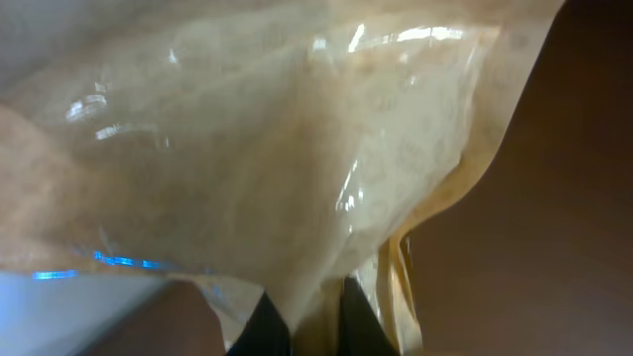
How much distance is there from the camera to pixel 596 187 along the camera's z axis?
0.927ft

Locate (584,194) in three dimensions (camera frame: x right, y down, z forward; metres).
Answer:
(0.242, 0.016, 0.284)

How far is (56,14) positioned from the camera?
232 millimetres

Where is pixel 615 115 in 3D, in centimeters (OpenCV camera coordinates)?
(28.4, -5.8, 29.9)

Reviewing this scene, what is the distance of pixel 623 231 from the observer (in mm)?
266

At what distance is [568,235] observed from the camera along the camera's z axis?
10.89 inches

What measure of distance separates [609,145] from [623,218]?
68 millimetres

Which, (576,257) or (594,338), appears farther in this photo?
(576,257)

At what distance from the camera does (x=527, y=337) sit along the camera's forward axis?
260mm

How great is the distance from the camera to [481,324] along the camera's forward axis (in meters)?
0.27

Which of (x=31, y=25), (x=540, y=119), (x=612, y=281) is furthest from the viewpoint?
(x=540, y=119)

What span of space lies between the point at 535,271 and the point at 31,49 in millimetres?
436

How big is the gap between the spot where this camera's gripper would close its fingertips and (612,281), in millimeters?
295

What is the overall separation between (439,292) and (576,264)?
11.3cm

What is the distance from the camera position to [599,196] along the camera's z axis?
280 millimetres

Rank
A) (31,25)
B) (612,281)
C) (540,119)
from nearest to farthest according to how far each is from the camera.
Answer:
1. (31,25)
2. (612,281)
3. (540,119)

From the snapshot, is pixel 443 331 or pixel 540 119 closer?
pixel 443 331

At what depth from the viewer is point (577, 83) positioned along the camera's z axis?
0.32m

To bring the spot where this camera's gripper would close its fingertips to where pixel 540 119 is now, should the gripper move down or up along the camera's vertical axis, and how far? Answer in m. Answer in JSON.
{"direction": "up", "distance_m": 0.092}

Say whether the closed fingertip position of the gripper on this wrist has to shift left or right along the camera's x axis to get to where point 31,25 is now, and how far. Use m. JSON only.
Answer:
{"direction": "left", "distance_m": 0.205}

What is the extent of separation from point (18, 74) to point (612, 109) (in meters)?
0.50

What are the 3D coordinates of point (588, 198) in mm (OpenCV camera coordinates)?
(244, 19, 282)

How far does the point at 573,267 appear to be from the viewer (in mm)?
268

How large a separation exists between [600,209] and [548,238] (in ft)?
0.17

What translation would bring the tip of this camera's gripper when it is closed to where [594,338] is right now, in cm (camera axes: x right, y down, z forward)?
(21.9, 9.1, 15.3)
